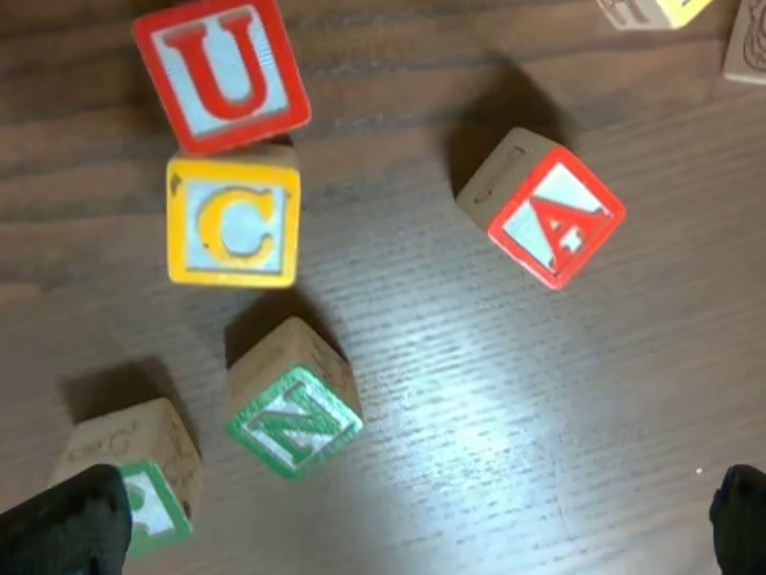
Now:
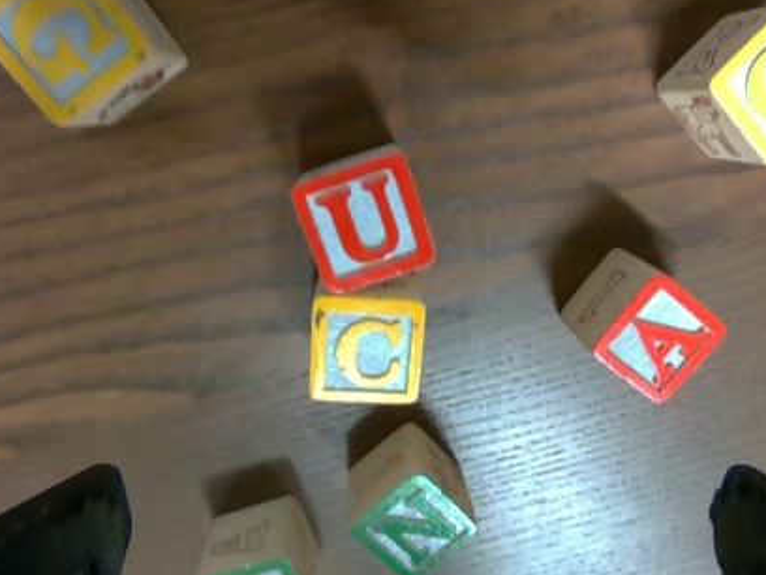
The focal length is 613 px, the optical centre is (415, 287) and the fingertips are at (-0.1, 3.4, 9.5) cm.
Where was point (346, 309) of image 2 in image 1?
[208, 175]
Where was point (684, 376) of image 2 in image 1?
[581, 261]
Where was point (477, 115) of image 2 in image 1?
out of view
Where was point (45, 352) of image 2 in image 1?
out of view
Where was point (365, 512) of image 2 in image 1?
[239, 407]
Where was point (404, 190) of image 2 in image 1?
[271, 34]
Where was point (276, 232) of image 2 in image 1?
[131, 91]
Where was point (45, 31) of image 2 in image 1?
out of view
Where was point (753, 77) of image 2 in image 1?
out of view
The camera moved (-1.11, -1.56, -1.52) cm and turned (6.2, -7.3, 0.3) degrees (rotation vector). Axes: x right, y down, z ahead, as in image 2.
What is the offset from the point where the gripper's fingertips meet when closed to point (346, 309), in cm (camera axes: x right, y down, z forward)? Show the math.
Same point in image 1: (208, 175)
Lens distortion: small
With the camera's turn undone = (208, 175) rotated by (-6.2, 7.3, -0.3) degrees = (294, 246)
Parallax in y = 246 - 309 = -63 px
Pixels from centre = 246 - 287 = -41 px
Depth = (focal length * move down - pixels from centre * move ahead) / parallax = (613 * (-1.56) - (-41) * (-1.52)) / (-63) = (-956.28 - 62.32) / (-63) = -1018.6 / (-63) = 16.2 cm
Right of the camera = (x - centre x) * depth / focal length = (346 - 415) * 16.2 / 613 = -1.8 cm
Down from the camera = (y - centre y) * depth / focal length = (309 - 287) * 16.2 / 613 = 0.6 cm
From the fingertips = (right, down, depth) - fingertips = (-1.8, 0.6, 16.2) - (-0.1, 3.4, 9.5) = (-1.7, -2.8, 6.7) cm
Is that point where the fingertips would close? no
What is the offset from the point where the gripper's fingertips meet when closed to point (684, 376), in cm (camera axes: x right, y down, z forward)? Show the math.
Same point in image 1: (581, 261)
Lens distortion: small
With the camera's turn undone = (581, 261) rotated by (-6.2, 7.3, -0.3) degrees = (669, 327)
Parallax in y = 327 - 376 = -49 px
Pixels from centre = 327 - 287 = 40 px
Depth = (focal length * move down - pixels from centre * move ahead) / parallax = (613 * (-1.56) - 40 * (-1.52)) / (-49) = (-956.28 - (-60.8)) / (-49) = -895.48 / (-49) = 18.3 cm
Right of the camera = (x - centre x) * depth / focal length = (684 - 415) * 18.3 / 613 = 8.0 cm
Down from the camera = (y - centre y) * depth / focal length = (376 - 287) * 18.3 / 613 = 2.7 cm
From the fingertips = (right, down, depth) - fingertips = (8.0, 2.7, 18.3) - (-0.1, 3.4, 9.5) = (8.1, -0.7, 8.8) cm
Is that point where the fingertips would close? no
